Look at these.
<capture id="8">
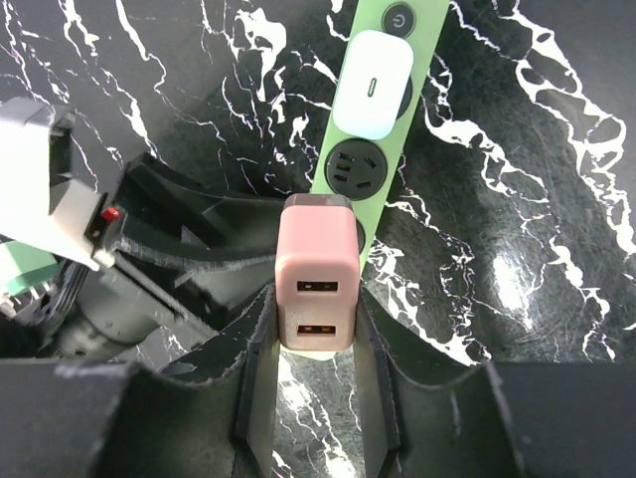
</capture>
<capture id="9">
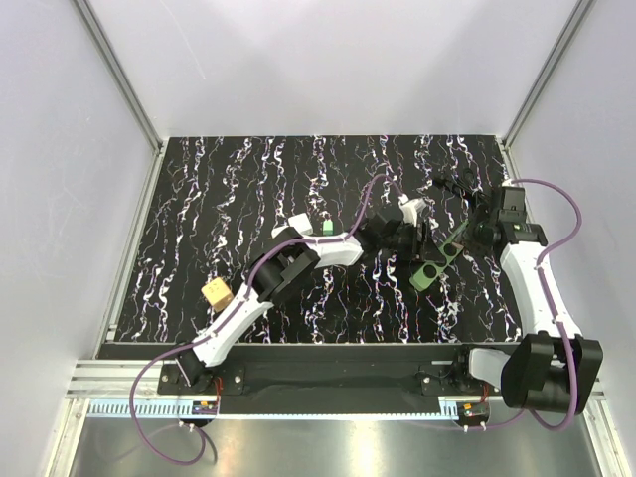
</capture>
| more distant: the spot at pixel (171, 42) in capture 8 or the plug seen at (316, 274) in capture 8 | The spot at pixel (171, 42) in capture 8. |
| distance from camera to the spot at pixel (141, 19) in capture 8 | 28cm. |
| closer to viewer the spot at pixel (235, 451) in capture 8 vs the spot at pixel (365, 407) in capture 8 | The spot at pixel (235, 451) in capture 8. |
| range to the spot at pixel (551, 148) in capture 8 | 22cm. |
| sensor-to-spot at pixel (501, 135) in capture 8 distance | 23cm. |
